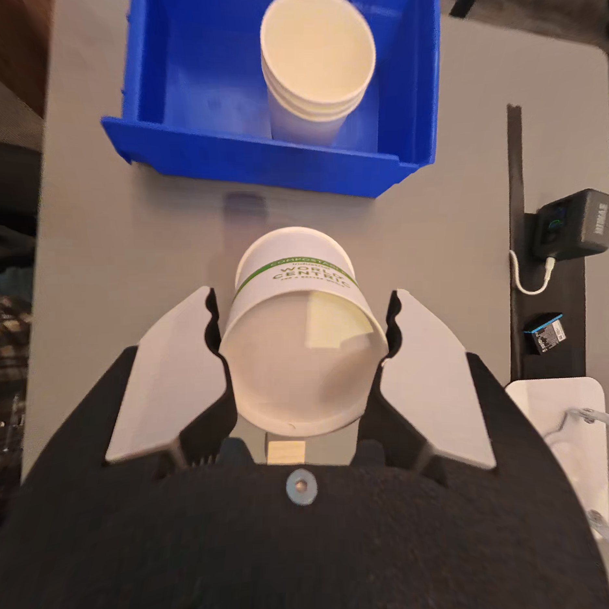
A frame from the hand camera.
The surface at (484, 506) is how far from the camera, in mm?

around 50 millimeters

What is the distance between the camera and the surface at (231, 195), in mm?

around 312 millimeters

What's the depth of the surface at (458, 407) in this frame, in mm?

around 69 millimeters

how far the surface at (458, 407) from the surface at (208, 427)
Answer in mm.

around 65 millimeters

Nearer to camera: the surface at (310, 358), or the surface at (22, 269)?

the surface at (310, 358)

